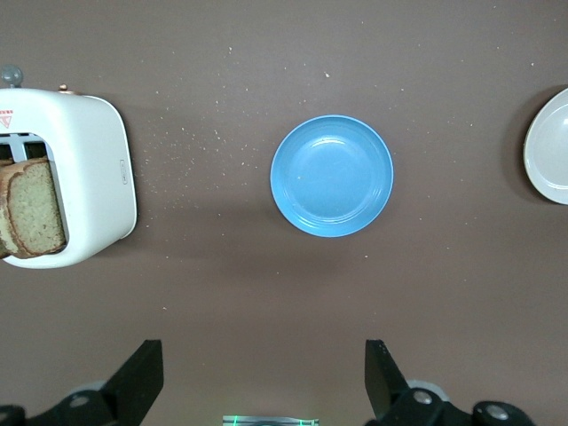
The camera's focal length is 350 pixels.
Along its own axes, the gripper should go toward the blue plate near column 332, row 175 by 8.5cm to the right and 9.5cm up.
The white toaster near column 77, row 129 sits 39.6cm from the gripper's fingertips.
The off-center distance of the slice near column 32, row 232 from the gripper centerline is 27.5cm to the left.
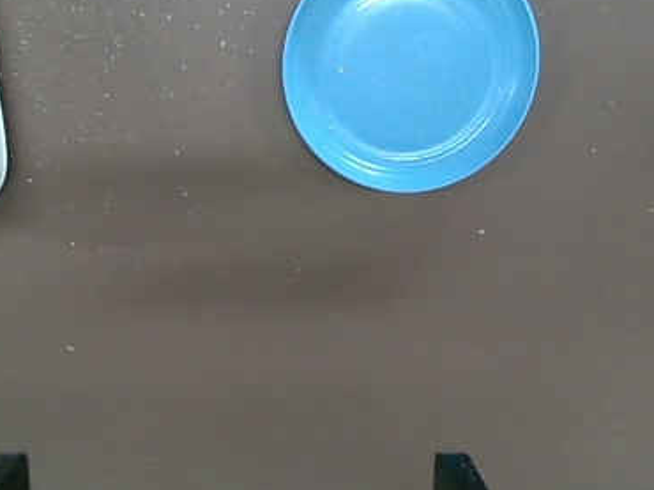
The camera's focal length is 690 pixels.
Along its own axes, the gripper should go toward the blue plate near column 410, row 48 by 11.4cm to the right and 15.4cm up.
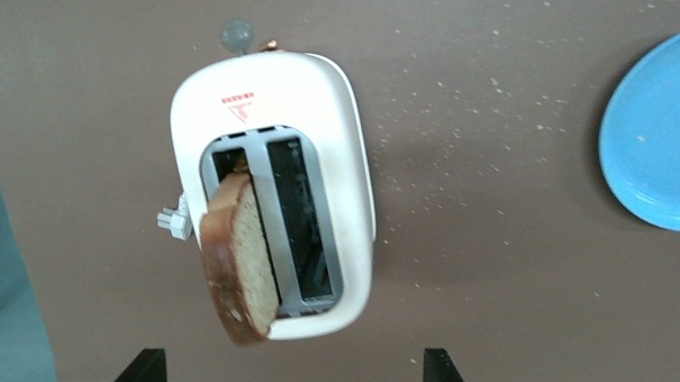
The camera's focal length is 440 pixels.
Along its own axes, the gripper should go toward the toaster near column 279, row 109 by 2.1cm to the left and 10.7cm up.
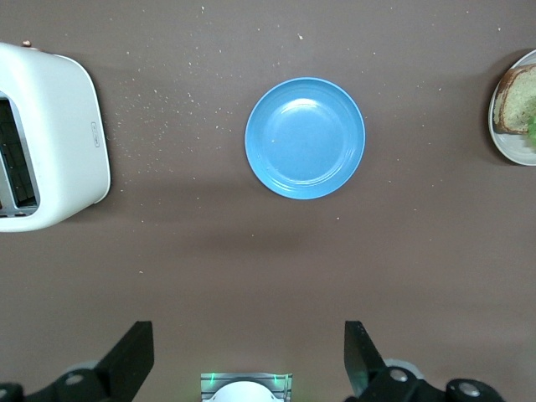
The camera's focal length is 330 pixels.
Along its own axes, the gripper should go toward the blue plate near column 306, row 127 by 6.9cm to the right and 15.7cm up.
